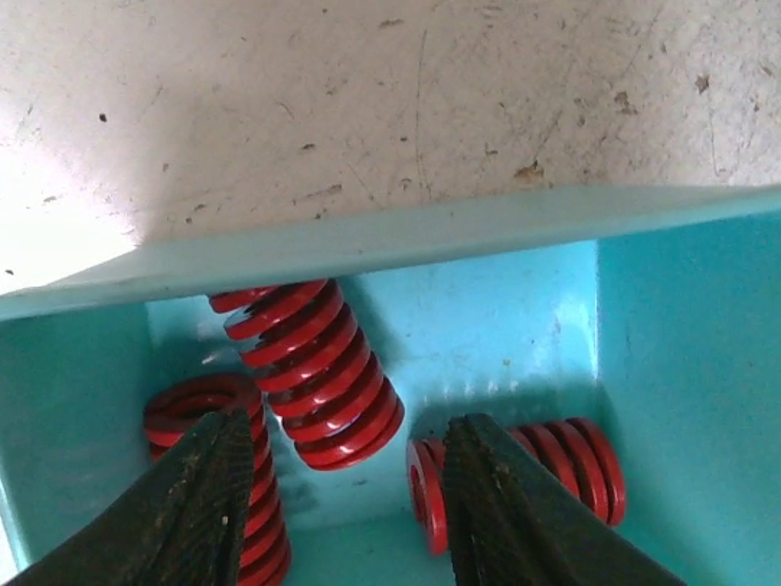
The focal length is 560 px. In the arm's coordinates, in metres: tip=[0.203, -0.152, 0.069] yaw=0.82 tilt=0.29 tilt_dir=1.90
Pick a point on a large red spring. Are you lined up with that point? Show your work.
Large red spring: at (336, 405)
Going straight down, the gripper lands at: (336, 368)
Error right in the picture ~ 0.000 m
Error up in the picture ~ -0.009 m
Picture right, in the arm's axes = (cos(yaw), sin(yaw)) = (cos(0.82), sin(0.82)) = (0.682, 0.731)
Picture up, in the arm's axes = (-sin(yaw), cos(yaw)) = (-0.731, 0.682)
Move = error right * picture right + error up * picture up = 0.000 * (0.682, 0.731) + (-0.009) * (-0.731, 0.682) = (0.007, -0.006) m
Target = tip + move = (0.203, -0.152) + (0.007, -0.006) = (0.210, -0.158) m
Distance to move = sqrt(0.007**2 + (-0.006)**2) = 0.009 m
Lined up (within 0.02 m)? 0.009 < 0.02, so yes
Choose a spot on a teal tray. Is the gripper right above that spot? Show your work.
Teal tray: at (640, 311)
Going straight down, the gripper lands at: (336, 368)
Error right in the picture ~ 0.081 m
Error up in the picture ~ 0.006 m
Picture right, in the arm's axes = (cos(yaw), sin(yaw)) = (cos(0.82), sin(0.82)) = (0.682, 0.731)
Picture up, in the arm's axes = (-sin(yaw), cos(yaw)) = (-0.731, 0.682)
Move = error right * picture right + error up * picture up = 0.081 * (0.682, 0.731) + 0.006 * (-0.731, 0.682) = (0.051, 0.063) m
Target = tip + move = (0.203, -0.152) + (0.051, 0.063) = (0.254, -0.089) m
Distance to move = sqrt(0.051**2 + 0.063**2) = 0.081 m
Lined up (within 0.02 m)? 0.081 >= 0.02, so no
